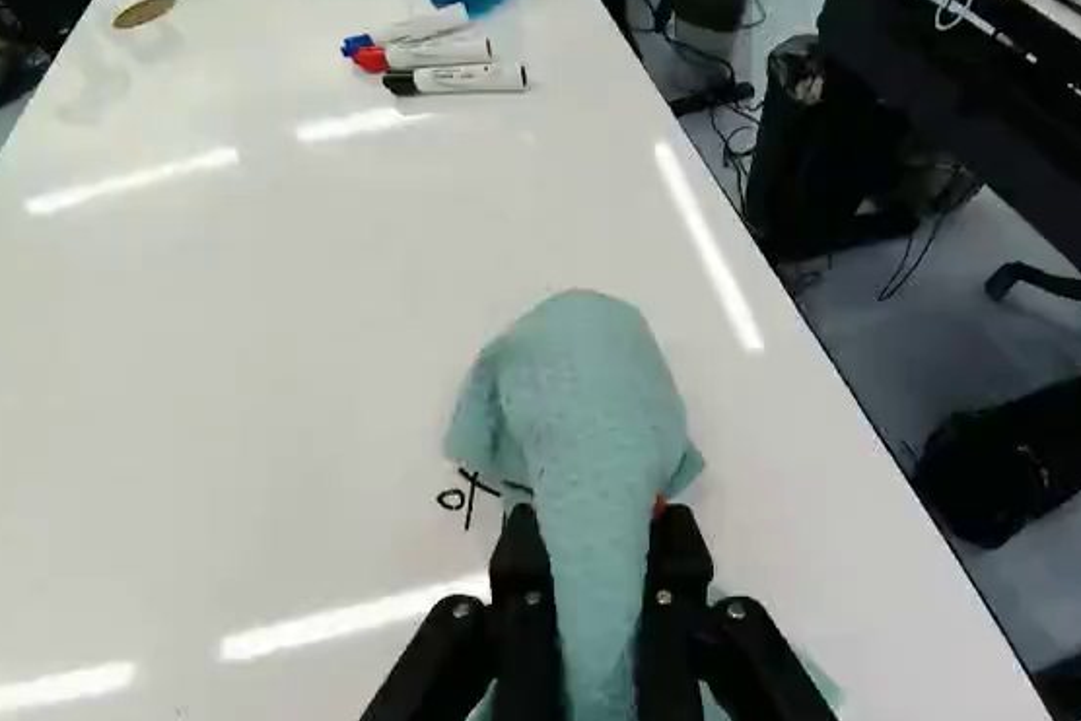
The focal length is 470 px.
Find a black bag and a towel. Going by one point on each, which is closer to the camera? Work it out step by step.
Black bag: at (1002, 463), depth ≈ 79.7 cm
Towel: at (570, 409), depth ≈ 14.3 cm
Depths: 14.3 < 79.7
Closer: towel
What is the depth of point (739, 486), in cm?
22.1
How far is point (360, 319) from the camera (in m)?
0.278
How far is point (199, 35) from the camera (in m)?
0.473
